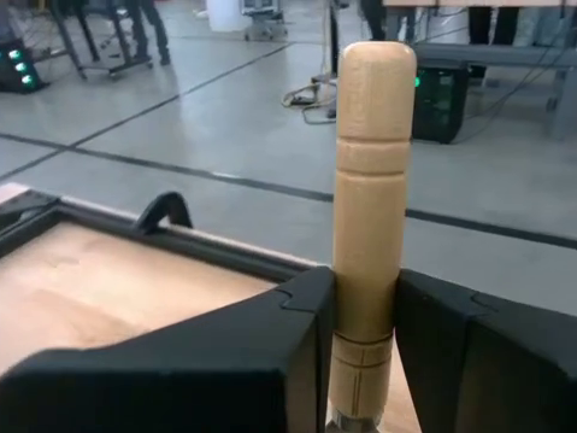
[request] Is the distance from the camera to pixel <434, 83> greater than the distance to pixel <348, 29>?
[reply] no
[request] Compute the depth of pixel <137, 106> in camera coordinates. Tell me briefly.
[reply] Approximately 3.6 meters.
[request] Determine whether pixel <147, 194> is positioned at a distance of less than 1.1 meters from the camera.
[reply] no
[request] Which is the far one, pixel <554, 161> or pixel <461, 23>? Tell me briefly.
[reply] Pixel <461, 23>, I'd say.
